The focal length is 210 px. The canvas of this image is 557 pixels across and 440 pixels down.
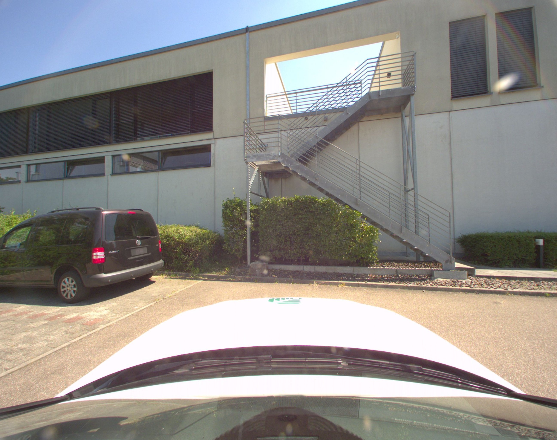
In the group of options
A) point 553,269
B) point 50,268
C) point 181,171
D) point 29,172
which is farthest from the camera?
point 29,172

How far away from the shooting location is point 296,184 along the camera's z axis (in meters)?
7.99

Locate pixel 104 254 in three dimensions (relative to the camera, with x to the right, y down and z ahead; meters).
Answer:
(-3.53, 0.70, 4.14)

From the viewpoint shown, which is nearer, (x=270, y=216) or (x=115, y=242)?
(x=115, y=242)

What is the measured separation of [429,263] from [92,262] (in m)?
7.63

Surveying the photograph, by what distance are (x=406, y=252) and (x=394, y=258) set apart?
0.74 m

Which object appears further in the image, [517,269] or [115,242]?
[517,269]

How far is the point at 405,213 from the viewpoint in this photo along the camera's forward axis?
22.6ft

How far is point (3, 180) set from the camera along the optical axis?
12437 millimetres

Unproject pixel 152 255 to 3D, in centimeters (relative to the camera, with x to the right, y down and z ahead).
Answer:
(-311, 86, 498)

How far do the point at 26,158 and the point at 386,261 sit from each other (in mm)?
18279

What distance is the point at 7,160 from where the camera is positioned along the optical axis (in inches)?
457

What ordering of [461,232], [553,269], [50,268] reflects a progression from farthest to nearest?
[461,232] > [553,269] > [50,268]

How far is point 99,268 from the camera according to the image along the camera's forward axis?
4.04 meters

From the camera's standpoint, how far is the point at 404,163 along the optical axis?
23.0ft

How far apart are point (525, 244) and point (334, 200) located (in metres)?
4.95

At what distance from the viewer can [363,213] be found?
5325 millimetres

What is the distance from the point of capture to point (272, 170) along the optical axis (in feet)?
22.8

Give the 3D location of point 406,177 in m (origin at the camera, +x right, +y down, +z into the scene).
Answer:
(4.11, -1.35, 6.91)

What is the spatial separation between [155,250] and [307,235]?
4.04 meters

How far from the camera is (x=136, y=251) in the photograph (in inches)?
183

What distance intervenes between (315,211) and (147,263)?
4.27 m

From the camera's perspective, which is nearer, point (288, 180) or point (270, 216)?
point (270, 216)
